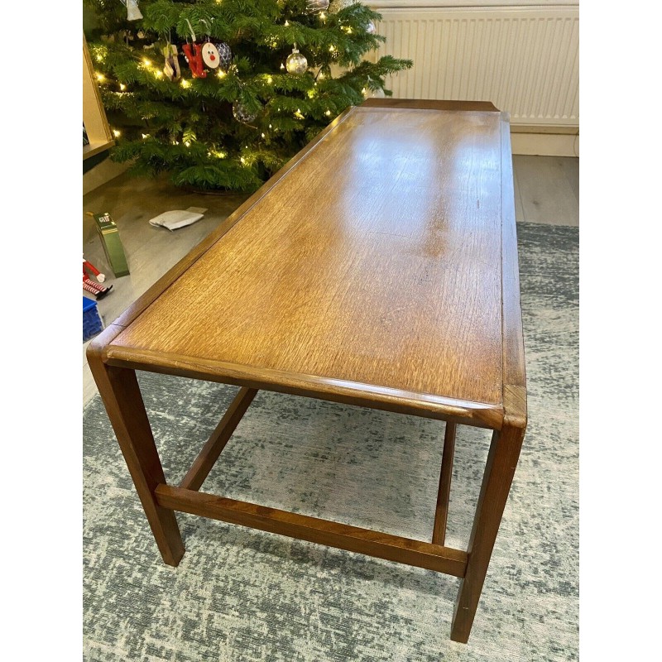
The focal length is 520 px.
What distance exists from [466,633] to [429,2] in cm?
290

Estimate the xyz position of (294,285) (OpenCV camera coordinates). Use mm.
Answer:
(-61, -76, 852)

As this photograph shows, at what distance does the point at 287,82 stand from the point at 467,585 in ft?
6.32

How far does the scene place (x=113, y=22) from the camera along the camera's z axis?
2.22 m

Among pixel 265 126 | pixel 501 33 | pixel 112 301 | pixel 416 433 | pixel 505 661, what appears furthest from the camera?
pixel 501 33

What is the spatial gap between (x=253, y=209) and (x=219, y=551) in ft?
2.32

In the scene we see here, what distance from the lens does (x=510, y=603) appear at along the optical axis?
94cm

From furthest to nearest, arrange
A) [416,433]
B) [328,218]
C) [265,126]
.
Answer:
[265,126] → [416,433] → [328,218]

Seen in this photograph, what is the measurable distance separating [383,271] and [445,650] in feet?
2.13

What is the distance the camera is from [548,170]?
2.87 m

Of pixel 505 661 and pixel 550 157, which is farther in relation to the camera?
pixel 550 157

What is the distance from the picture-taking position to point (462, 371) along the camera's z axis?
0.66 m

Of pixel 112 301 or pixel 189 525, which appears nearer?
pixel 189 525

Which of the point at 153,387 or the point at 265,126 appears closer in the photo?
the point at 153,387

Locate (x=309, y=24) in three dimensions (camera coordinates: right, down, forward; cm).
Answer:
(-9, -130, 220)

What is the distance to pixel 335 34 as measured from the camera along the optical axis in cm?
205

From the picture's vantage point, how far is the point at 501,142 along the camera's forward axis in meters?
1.47

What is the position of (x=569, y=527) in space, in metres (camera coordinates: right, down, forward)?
(0.48, 0.40, 1.05)

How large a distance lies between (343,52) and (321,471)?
179 centimetres

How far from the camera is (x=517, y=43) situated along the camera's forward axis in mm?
2730

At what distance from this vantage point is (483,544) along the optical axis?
0.73 m

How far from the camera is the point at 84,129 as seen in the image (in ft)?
6.74

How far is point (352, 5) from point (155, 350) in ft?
6.89
